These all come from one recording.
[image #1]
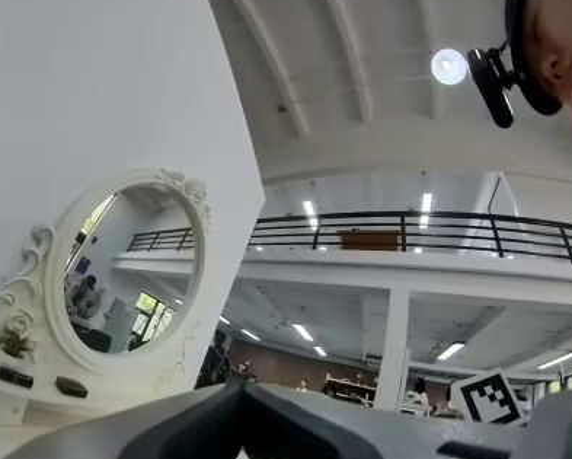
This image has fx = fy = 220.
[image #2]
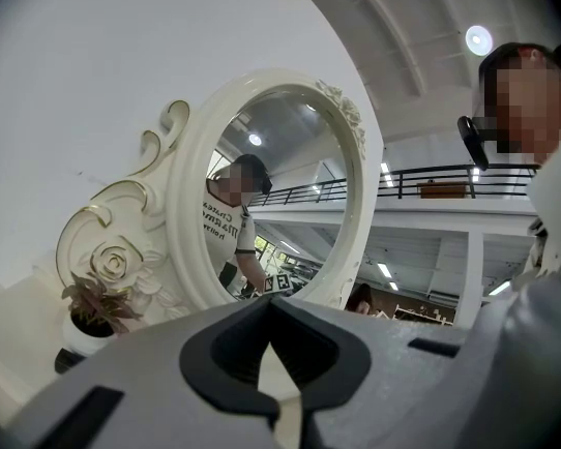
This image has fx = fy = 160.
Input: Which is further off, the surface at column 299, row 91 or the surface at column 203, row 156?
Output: The surface at column 299, row 91, it's more distant.
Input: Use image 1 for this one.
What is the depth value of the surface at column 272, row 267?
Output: I'd estimate 3.44 metres.
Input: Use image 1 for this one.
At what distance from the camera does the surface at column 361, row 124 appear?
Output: Its depth is about 4.91 metres.
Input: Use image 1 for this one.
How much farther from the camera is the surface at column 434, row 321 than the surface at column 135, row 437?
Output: By about 3.34 metres.
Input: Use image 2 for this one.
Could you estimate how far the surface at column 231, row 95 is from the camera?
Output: About 0.20 metres from the camera.
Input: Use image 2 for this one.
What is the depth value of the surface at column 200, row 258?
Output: Approximately 0.19 metres.
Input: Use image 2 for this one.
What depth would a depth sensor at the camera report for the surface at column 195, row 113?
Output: Close to 0.17 metres.
